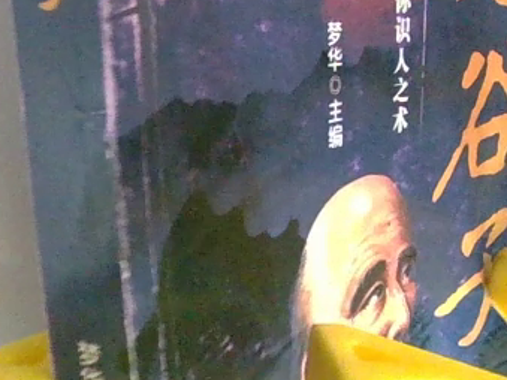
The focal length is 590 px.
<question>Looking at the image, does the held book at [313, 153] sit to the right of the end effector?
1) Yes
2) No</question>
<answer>1</answer>
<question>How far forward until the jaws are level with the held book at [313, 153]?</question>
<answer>1.0 centimeters</answer>
